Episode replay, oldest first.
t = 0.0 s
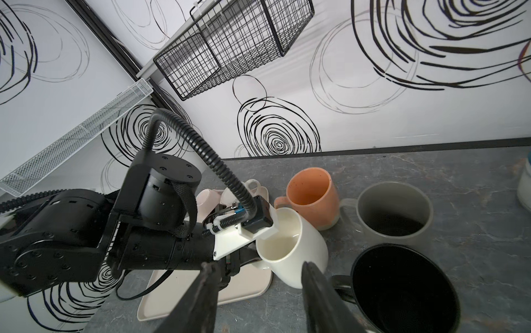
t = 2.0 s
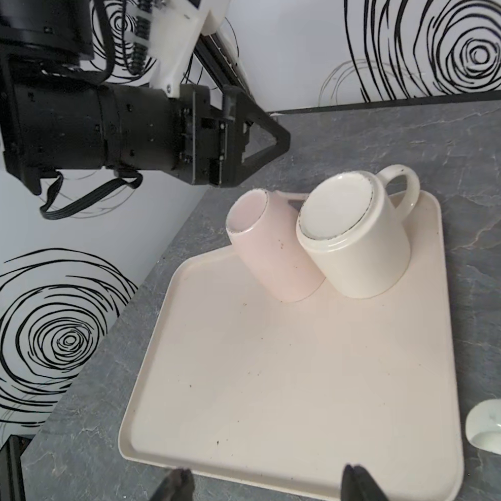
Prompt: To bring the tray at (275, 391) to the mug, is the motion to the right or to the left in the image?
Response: Right

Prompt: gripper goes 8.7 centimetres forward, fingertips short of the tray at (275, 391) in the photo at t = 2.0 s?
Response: Yes

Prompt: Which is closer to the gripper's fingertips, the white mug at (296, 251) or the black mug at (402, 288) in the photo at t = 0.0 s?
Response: The white mug

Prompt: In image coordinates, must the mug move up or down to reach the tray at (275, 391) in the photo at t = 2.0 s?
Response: Down

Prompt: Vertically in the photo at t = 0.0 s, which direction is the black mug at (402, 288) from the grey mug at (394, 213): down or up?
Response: Down

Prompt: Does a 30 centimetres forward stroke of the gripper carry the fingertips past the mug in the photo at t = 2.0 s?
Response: Yes

